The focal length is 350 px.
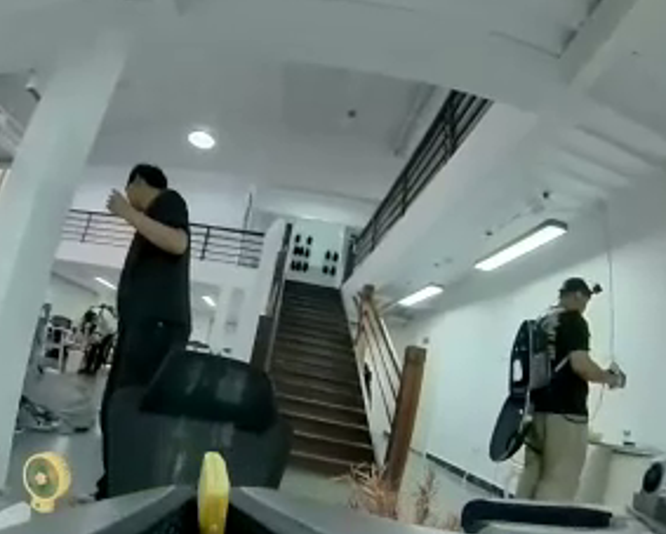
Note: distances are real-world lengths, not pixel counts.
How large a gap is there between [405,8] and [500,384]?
141.29 inches

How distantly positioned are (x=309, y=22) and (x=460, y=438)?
445.5 cm

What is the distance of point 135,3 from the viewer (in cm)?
150.4

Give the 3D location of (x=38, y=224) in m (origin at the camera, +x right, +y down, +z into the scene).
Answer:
(-1.178, -0.214, 1.131)

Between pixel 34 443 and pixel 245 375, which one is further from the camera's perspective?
pixel 34 443

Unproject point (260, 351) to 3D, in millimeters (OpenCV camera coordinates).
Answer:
(-615, 741, 3013)

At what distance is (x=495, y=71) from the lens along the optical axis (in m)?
1.74

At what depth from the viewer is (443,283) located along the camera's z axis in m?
5.25

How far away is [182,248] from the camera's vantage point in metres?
1.38

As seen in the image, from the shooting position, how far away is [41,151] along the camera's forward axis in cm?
115.3

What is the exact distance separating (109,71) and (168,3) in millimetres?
453

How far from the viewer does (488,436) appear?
370.5cm

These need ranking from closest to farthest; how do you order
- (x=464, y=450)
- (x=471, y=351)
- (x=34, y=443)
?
(x=34, y=443) < (x=464, y=450) < (x=471, y=351)

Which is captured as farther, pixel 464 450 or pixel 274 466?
pixel 464 450

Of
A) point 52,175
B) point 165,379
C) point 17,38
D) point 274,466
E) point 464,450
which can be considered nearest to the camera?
point 165,379

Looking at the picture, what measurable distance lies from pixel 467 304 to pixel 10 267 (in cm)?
493.0

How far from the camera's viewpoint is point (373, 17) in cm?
165.9

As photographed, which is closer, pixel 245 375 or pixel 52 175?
pixel 245 375

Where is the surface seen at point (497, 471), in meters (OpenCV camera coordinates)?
(1.774, 1.963, 3.322)

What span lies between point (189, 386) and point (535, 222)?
3.53m

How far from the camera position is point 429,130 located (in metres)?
4.15

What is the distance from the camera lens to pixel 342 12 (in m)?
1.64

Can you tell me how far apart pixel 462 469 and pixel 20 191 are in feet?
15.89
